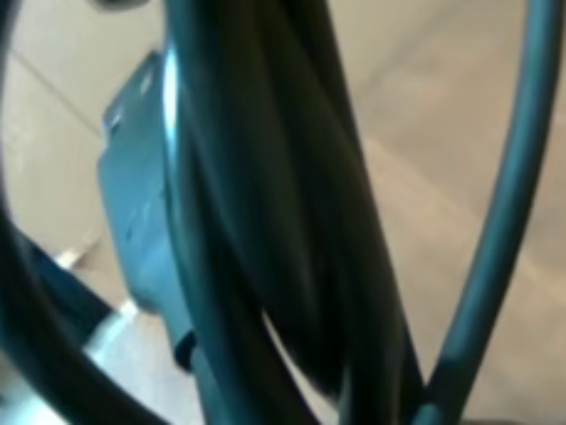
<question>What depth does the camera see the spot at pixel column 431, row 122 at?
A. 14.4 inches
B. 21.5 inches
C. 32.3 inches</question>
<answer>C</answer>
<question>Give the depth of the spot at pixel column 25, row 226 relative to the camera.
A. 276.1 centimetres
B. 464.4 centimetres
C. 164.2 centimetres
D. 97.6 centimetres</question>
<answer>D</answer>
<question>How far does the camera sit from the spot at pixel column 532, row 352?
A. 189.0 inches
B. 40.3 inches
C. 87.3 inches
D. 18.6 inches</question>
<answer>D</answer>
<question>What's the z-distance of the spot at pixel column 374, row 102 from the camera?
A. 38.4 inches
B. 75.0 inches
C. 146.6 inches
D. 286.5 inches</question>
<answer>A</answer>
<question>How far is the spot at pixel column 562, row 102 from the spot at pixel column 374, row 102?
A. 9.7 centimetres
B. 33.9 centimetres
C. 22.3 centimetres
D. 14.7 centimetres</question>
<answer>B</answer>
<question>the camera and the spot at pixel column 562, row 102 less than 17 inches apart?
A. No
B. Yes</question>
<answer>A</answer>
